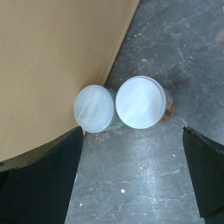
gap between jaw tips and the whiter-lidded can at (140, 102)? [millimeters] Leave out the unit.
82
